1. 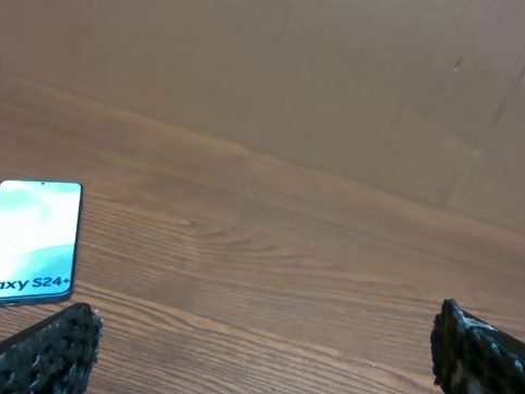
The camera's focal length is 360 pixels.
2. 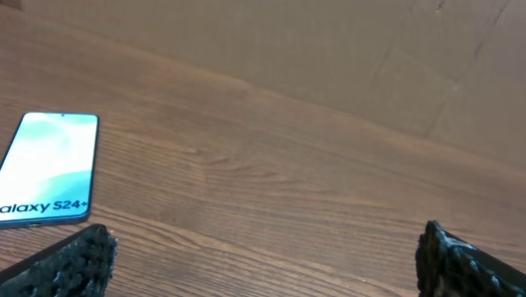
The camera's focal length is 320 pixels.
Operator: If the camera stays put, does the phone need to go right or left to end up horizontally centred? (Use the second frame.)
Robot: right
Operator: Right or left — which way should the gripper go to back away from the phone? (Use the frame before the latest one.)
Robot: right
